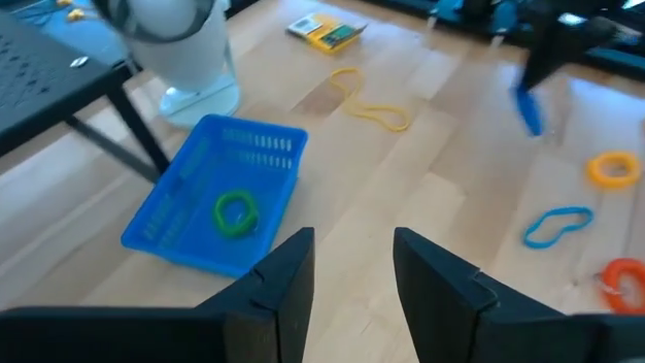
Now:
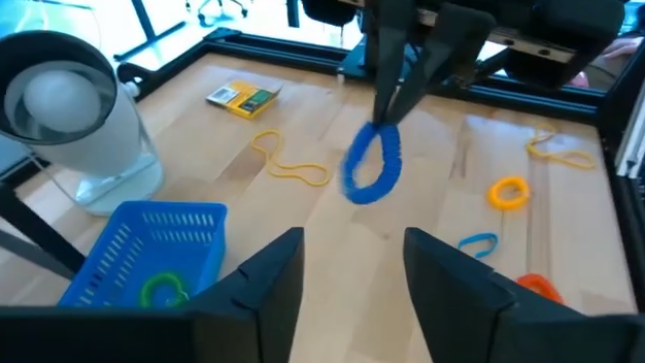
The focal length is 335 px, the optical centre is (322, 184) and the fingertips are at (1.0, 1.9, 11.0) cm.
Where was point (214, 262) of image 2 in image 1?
[290, 187]
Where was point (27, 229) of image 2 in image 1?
[130, 121]
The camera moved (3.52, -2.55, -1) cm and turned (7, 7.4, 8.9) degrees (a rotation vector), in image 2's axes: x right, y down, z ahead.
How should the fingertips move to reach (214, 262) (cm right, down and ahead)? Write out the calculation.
Same point in image 1: (290, 187)
Lens distortion: small
Corrected for the turn = (290, 187) rotated by (-7, -7.4, -8.9) degrees = (249, 237)
Shift in x = 249 - 214 = 35 px
Pixels from centre = 249 - 322 = -73 px
Depth = (focal length * move right - pixels from centre * move ahead) / shift = (335 * 3.52 - (-73) * (-1)) / 35 = (1179.2 - 73) / 35 = 1106.2 / 35 = 31.6 cm
Right of the camera = (x - centre x) * depth / focal length = (214 - 322) * 31.6 / 335 = -10.2 cm
Down from the camera = (y - centre y) * depth / focal length = (262 - 184) * 31.6 / 335 = 7.4 cm
From the fingertips = (right, down, depth) - fingertips = (-10.2, 7.4, 31.6) - (1.0, 1.9, 11.0) = (-11.2, 5.5, 20.6) cm
Would closing now pinch that exact spot? no
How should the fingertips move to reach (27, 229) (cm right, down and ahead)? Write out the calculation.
Same point in image 1: (130, 121)
Lens distortion: small
Corrected for the turn = (130, 121) rotated by (-7, -7.4, -8.9) degrees = (65, 195)
Shift in x = 65 - 27 = 38 px
Pixels from centre = 65 - 322 = -257 px
Depth = (focal length * move right - pixels from centre * move ahead) / shift = (335 * 3.52 - (-257) * (-1)) / 38 = (1179.2 - 257) / 38 = 922.2 / 38 = 24.3 cm
Right of the camera ~ -21.7 cm
Down from the camera ~ 3.3 cm
From the fingertips = (right, down, depth) - fingertips = (-21.7, 3.3, 24.3) - (1.0, 1.9, 11.0) = (-22.7, 1.4, 13.3) cm
Would closing now pinch that exact spot? no
